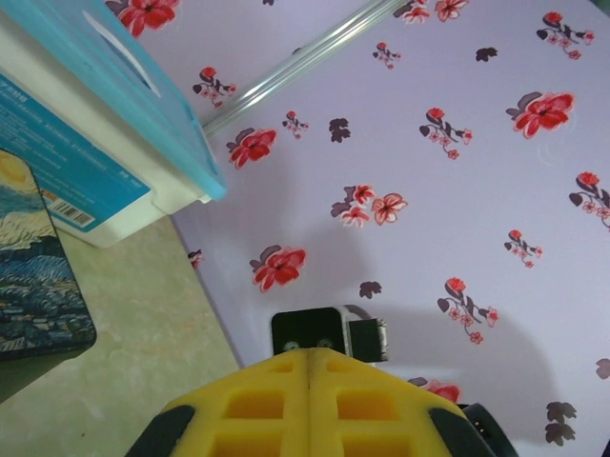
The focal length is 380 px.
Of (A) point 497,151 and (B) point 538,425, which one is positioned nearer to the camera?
(B) point 538,425

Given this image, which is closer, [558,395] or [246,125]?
[558,395]

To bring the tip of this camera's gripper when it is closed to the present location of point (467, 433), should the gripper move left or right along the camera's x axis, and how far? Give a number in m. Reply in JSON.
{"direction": "right", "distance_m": 0.024}

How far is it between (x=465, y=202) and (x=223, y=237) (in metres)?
0.486

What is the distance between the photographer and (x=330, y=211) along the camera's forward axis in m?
0.754

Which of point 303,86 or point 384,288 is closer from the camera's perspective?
point 384,288

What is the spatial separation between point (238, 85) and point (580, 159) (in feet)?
2.241

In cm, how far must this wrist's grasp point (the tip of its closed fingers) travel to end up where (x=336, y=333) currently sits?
10.4

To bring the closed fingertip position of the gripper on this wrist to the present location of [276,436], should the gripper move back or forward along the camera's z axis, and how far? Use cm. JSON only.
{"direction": "back", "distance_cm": 3.9}

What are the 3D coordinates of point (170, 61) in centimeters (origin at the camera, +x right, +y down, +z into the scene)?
(-24.5, -30.3, 67.5)

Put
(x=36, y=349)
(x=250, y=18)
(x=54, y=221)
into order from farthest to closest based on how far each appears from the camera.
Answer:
(x=250, y=18)
(x=54, y=221)
(x=36, y=349)

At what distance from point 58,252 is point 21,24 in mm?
166

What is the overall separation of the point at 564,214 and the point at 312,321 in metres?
0.644

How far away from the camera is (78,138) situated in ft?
1.169

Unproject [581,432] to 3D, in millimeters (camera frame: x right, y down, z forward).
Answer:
(427, 316, 574)

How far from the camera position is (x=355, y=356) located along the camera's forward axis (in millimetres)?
190

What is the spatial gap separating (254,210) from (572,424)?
66.1 centimetres

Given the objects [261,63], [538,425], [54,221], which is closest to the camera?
[54,221]

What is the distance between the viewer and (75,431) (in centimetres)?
30.8

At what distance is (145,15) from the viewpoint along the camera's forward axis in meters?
0.587

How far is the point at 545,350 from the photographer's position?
0.610m

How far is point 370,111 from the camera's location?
784 mm

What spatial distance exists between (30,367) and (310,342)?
7.06 inches

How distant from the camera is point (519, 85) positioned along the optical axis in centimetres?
72.5

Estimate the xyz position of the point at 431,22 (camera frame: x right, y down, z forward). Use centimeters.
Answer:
(27.1, -44.2, 79.6)

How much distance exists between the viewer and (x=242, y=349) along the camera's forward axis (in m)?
0.721

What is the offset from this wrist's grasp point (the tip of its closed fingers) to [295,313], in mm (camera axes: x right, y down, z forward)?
(-6, 17, 109)
